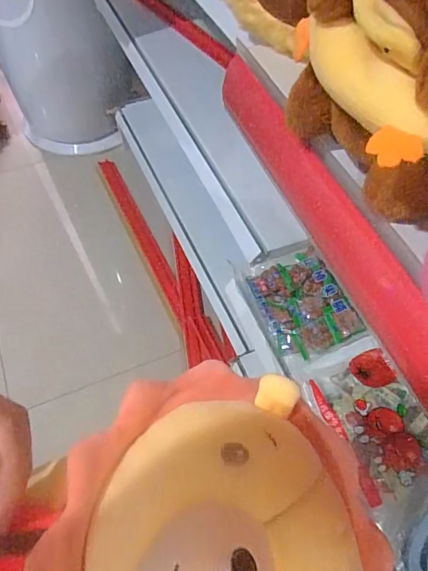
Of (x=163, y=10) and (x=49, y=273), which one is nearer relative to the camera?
(x=163, y=10)

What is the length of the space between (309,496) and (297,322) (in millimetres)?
398

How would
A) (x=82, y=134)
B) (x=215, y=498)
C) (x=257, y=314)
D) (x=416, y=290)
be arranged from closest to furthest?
(x=215, y=498)
(x=416, y=290)
(x=257, y=314)
(x=82, y=134)

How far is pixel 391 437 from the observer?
18.96 inches

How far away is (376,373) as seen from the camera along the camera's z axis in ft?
1.717

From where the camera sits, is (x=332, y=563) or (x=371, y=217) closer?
(x=332, y=563)

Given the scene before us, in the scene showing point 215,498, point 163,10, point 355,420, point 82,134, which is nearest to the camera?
point 215,498

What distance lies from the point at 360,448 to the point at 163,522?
0.367 metres

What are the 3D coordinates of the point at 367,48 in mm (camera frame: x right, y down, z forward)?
(78, -118, 224)

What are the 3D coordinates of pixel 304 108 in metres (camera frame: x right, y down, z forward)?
(0.061, -0.116, 0.296)

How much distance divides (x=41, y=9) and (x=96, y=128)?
1.039 feet

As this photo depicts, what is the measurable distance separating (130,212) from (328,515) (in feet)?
4.537

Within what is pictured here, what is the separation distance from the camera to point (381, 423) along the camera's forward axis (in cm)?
49.5

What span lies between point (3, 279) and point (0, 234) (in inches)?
5.50

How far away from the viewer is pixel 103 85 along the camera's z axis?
1.242m

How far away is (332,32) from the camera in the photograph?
0.238 meters

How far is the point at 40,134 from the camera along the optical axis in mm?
1389

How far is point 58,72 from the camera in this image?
1237mm

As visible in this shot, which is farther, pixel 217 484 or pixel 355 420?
pixel 355 420

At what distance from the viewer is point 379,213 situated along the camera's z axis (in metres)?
0.270

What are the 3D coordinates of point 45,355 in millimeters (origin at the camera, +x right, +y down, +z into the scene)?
(-527, 227, 1418)

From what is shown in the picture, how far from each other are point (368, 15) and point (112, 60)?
1.089 metres

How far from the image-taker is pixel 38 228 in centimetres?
144.8
